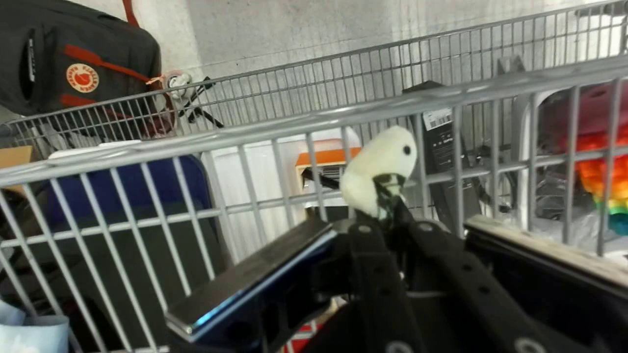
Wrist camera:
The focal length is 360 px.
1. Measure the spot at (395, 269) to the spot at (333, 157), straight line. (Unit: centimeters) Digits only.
47.7
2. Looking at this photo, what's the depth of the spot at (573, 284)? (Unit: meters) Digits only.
0.098
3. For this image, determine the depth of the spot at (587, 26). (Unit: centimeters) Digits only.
77.0
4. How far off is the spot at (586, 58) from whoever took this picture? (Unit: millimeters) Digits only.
798
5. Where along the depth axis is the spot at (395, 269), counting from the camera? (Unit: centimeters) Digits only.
10.0
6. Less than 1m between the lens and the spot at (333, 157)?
Yes.
